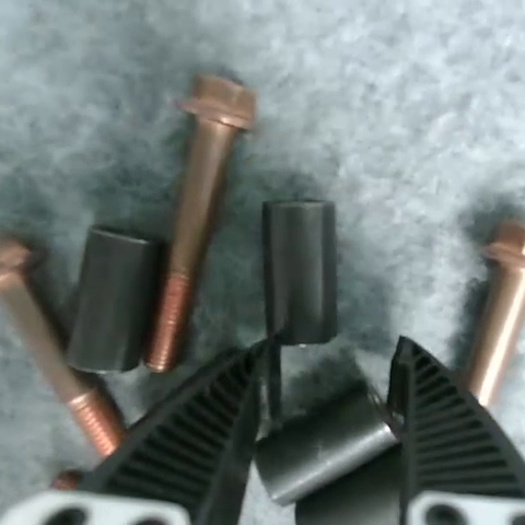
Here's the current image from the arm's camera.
### the sleeve seen at (325, 444), width
(Unit: centimetres)
Looks like 1.6 cm.

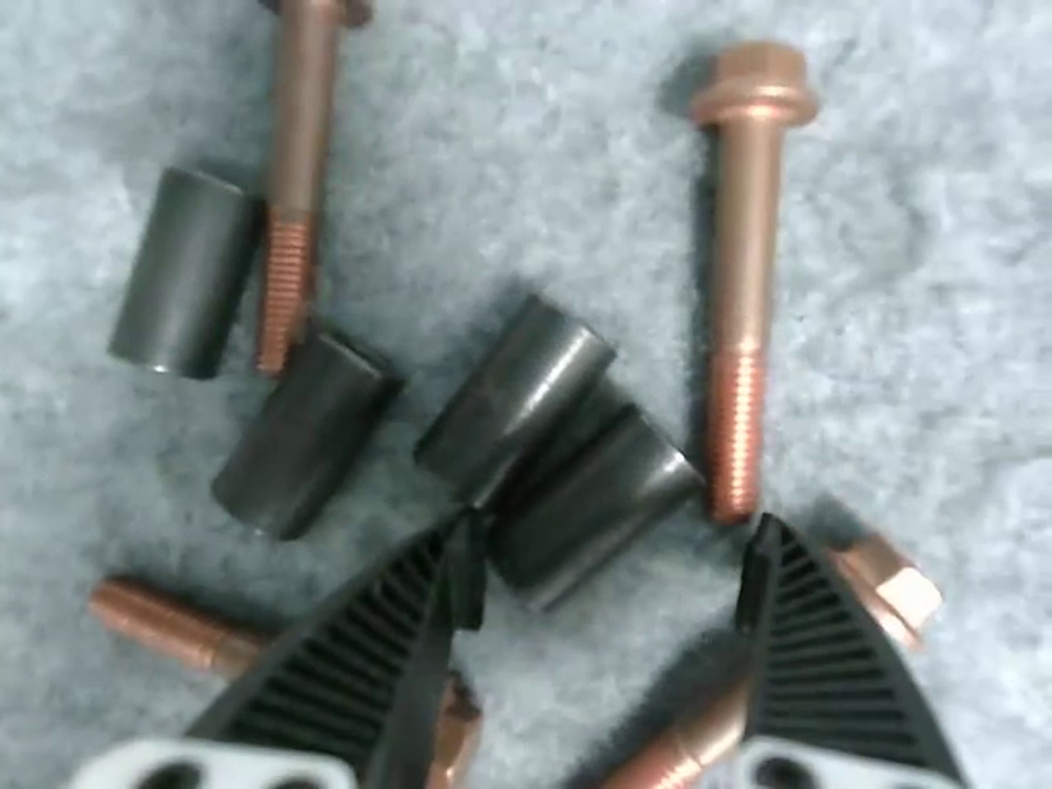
### the sleeves seen at (304, 431), width
(Unit: centimetres)
Looks like 1.7 cm.

